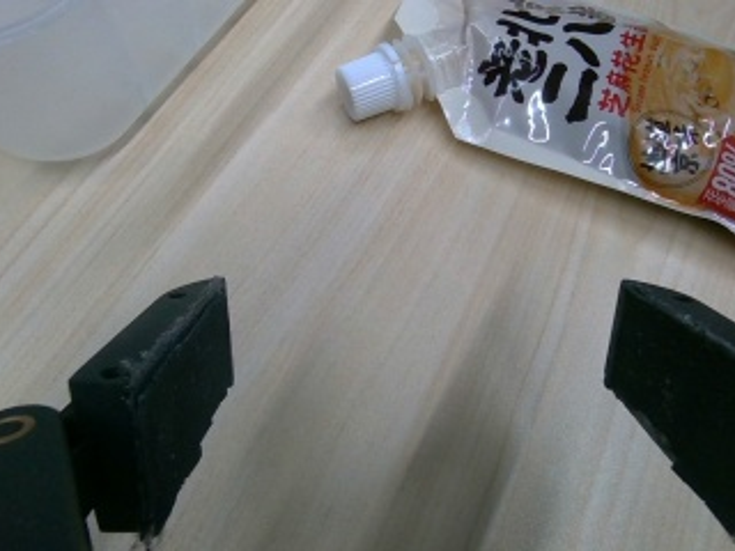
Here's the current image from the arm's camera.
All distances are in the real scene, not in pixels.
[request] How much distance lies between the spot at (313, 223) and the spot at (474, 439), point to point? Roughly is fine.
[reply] ~7 cm
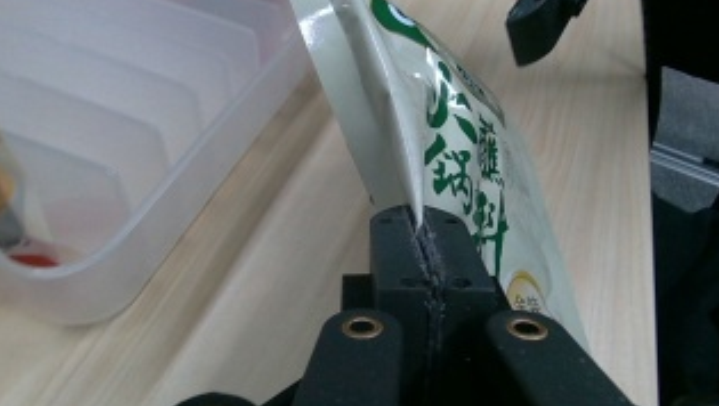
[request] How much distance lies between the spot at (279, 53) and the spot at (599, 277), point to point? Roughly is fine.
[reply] ~20 cm
